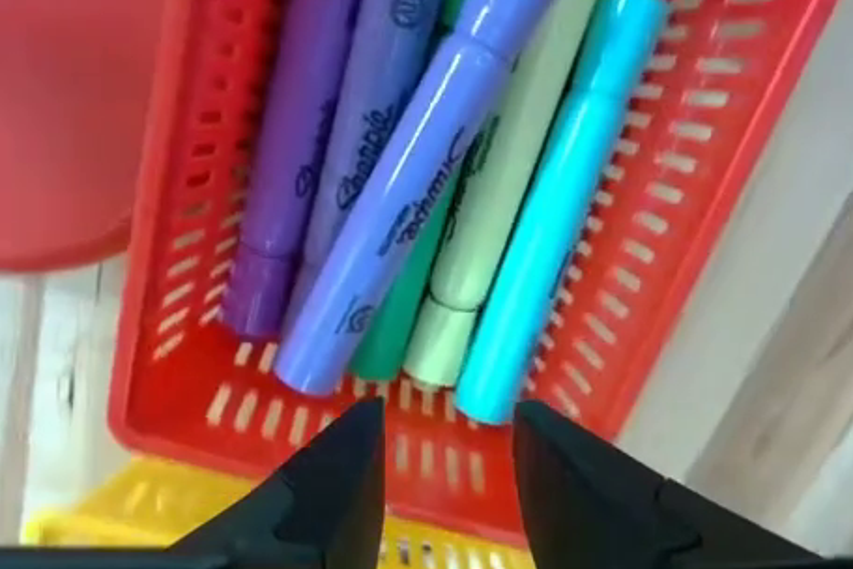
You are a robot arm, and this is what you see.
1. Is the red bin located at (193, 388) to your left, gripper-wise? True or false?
true
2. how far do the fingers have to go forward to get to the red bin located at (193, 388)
roughly 1.7 inches
